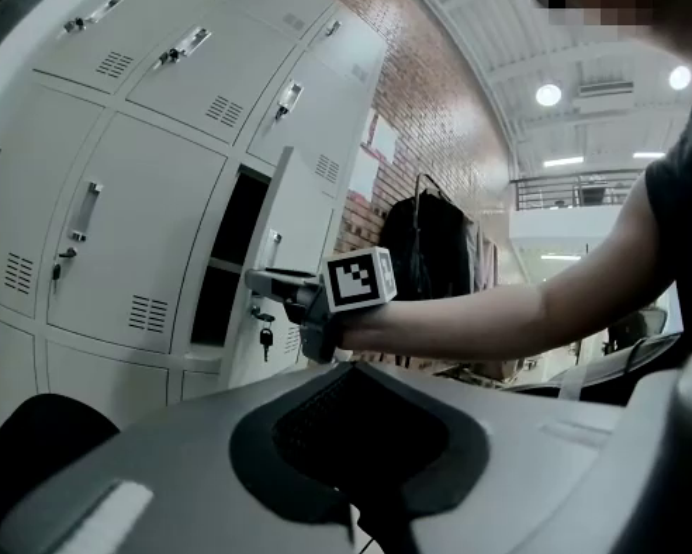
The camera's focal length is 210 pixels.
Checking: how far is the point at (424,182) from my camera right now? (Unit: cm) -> 119.6
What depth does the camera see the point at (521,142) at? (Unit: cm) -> 370.6
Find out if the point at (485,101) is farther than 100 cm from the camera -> yep
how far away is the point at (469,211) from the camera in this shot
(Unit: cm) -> 209.3
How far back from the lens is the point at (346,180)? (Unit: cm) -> 56.9
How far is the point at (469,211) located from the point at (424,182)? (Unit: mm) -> 1275
